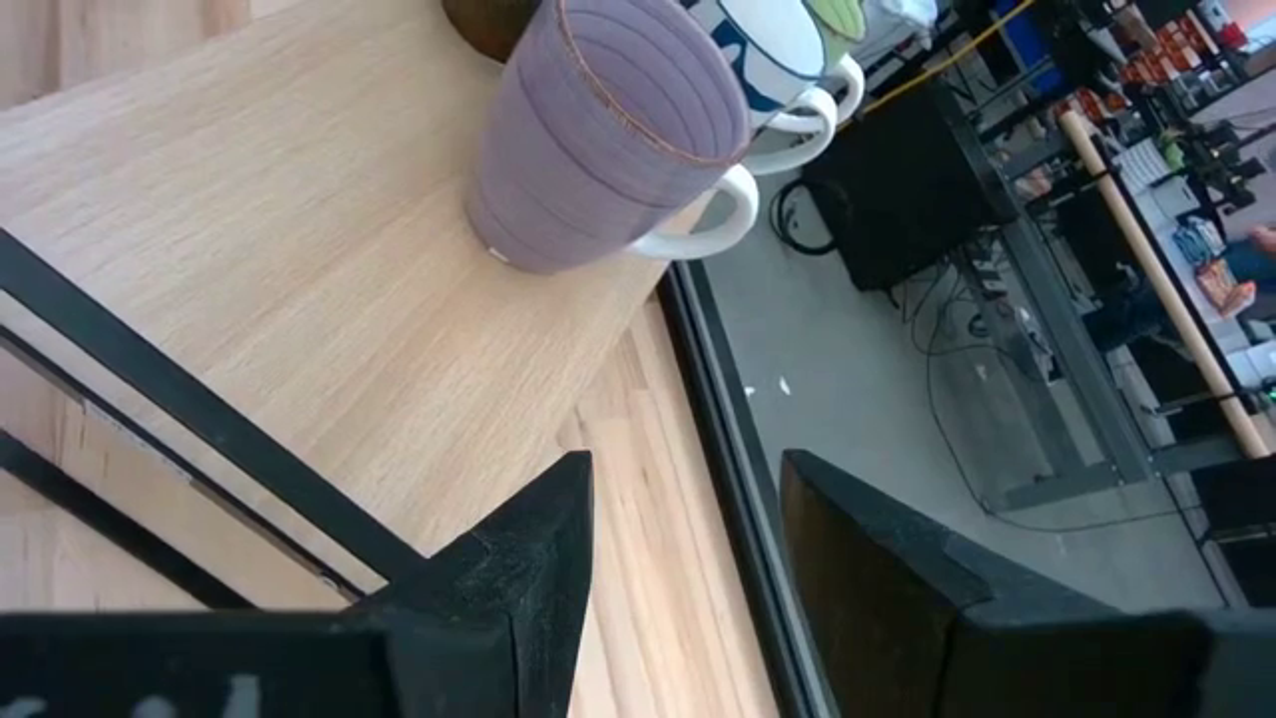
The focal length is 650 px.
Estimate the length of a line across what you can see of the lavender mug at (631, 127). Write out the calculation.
Actual span ≈ 9.9 cm
Endpoints: (483, 142), (745, 117)
Span in pixels = √((745 - 483)² + (142 - 117)²) = 263 px
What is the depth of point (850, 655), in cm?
8.1
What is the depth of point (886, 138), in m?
2.346
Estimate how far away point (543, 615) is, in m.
0.068
